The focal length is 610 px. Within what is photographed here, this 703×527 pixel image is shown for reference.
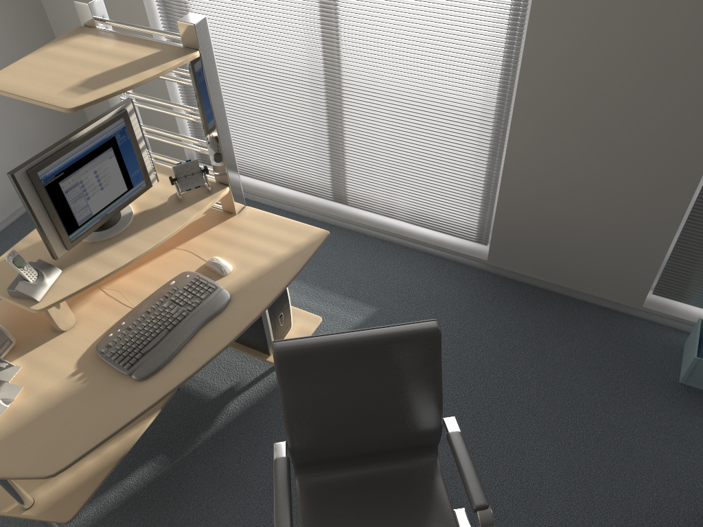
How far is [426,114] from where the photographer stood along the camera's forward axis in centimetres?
295

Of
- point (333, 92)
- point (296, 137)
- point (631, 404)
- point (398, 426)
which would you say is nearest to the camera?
point (398, 426)

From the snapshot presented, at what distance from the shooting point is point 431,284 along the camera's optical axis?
3.28 metres

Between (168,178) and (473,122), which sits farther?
(473,122)

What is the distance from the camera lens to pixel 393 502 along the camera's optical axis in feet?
6.33

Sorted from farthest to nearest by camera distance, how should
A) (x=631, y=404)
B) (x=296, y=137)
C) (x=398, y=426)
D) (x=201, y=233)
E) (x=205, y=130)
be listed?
(x=296, y=137), (x=631, y=404), (x=201, y=233), (x=205, y=130), (x=398, y=426)

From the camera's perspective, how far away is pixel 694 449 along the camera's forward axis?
256 cm

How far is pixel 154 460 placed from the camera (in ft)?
8.58

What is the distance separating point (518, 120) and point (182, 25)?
1458 mm

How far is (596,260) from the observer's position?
2989 millimetres

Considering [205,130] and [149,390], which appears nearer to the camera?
[149,390]

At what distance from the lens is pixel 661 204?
2.64 meters

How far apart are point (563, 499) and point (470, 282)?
1.21m

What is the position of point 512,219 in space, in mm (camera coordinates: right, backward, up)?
(808, -3057, 219)

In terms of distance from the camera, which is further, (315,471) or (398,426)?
(315,471)

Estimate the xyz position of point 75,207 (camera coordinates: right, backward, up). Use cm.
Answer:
(-97, -213, 20)

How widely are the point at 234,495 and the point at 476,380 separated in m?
1.19

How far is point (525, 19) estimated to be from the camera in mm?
2453

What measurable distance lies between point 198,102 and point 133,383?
3.40 ft

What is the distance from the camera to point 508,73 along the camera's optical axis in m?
2.63

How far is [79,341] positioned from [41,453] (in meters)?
0.43

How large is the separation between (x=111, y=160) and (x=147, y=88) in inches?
63.7

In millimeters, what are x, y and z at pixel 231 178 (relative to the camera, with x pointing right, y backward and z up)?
(-493, -2492, 347)
